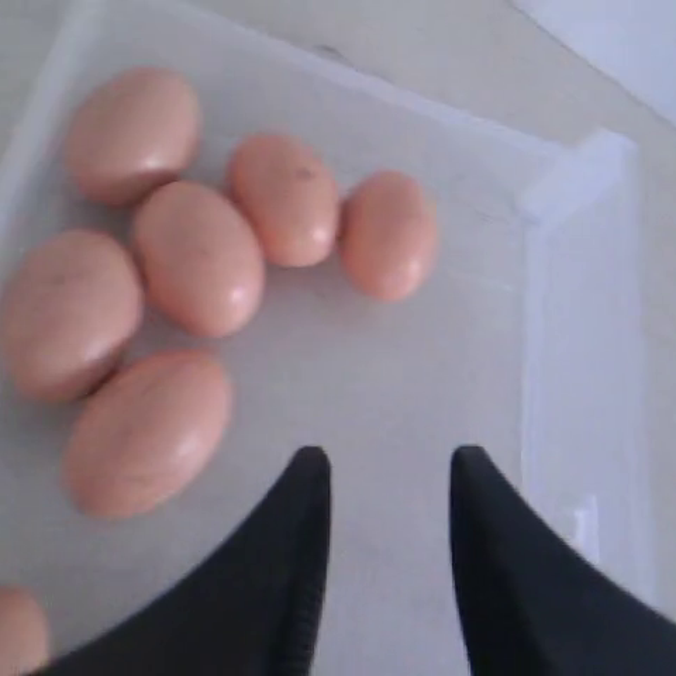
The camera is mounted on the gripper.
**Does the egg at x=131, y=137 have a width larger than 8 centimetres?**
no

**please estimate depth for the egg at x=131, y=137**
approx. 249 millimetres

